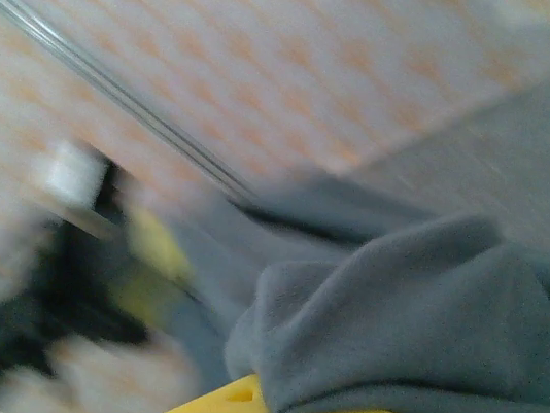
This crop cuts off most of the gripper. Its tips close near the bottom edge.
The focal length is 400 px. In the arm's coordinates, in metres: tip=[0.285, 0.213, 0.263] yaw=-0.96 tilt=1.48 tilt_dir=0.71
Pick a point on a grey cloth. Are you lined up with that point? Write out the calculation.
Grey cloth: pixel (447, 359)
Spot straight below the gripper: below the image
Offset right in the image ≈ 0.035 m
Offset up in the image ≈ -0.004 m
Image right, in the arm's axes = (cos(yaw), sin(yaw)) = (cos(-0.96), sin(-0.96)) = (0.574, -0.819)
Image up, in the arm's axes = (-sin(yaw), cos(yaw)) = (0.819, 0.574)
Move = offset right × image right + offset up × image up = 0.035 × (0.574, -0.819) + (-0.004) × (0.819, 0.574) = (0.017, -0.031) m
Target = tip + move = (0.285, 0.213) + (0.017, -0.031) = (0.302, 0.182) m
Distance to move = √(0.017² + (-0.031)²) = 0.035 m
Lined up (within 0.02 m)? 0.035 ≥ 0.02, so no
